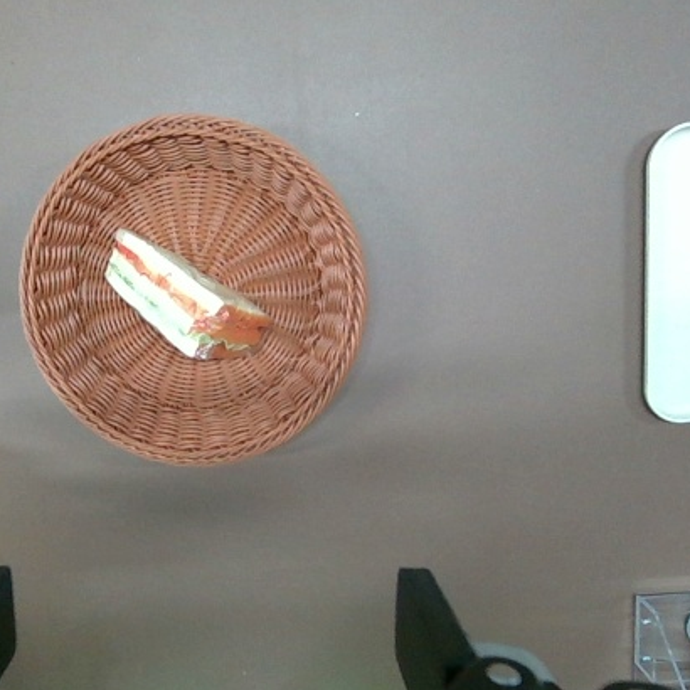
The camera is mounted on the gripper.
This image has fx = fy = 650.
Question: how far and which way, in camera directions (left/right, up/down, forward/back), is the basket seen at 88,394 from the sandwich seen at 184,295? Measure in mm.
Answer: left by 96 mm / down by 79 mm / forward by 89 mm

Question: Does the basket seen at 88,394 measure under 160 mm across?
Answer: no

